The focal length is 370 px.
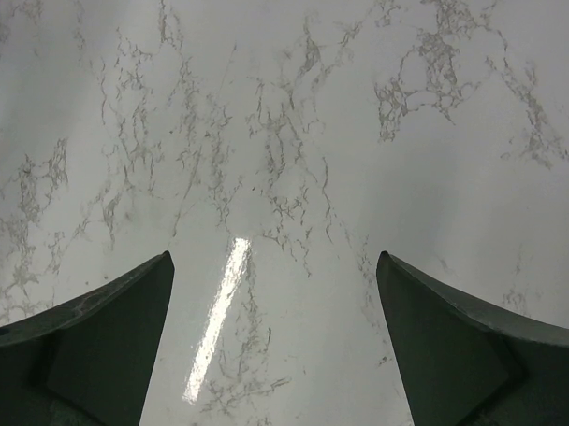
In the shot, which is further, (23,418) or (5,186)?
(5,186)

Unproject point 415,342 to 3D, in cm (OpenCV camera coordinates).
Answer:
(4.0, 3.9, 11.1)

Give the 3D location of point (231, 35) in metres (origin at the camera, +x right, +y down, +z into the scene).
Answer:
(-0.048, -0.161, 0.329)

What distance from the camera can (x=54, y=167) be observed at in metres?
0.366

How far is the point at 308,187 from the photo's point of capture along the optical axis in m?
0.303

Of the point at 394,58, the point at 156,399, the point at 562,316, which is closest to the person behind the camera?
the point at 562,316

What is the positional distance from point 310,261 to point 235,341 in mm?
94

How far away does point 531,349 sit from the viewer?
0.199 feet

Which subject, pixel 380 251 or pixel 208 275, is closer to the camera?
pixel 380 251

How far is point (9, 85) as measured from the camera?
0.388 m

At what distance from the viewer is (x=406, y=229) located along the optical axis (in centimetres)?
28.2

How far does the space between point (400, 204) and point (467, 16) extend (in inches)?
6.06

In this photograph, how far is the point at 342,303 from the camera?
0.290m

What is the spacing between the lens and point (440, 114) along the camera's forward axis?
282mm

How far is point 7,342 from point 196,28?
1.107ft

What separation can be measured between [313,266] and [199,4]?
10.39 inches

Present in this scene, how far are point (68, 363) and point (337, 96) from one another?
0.901ft

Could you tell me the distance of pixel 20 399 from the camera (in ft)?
0.203

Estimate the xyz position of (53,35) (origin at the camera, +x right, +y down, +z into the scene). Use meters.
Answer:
(-0.243, -0.187, 0.378)

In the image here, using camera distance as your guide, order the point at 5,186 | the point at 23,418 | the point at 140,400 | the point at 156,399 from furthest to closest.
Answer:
the point at 5,186
the point at 156,399
the point at 140,400
the point at 23,418

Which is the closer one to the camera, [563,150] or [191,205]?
[563,150]

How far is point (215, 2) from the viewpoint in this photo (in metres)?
0.335

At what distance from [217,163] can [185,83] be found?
8.4 cm
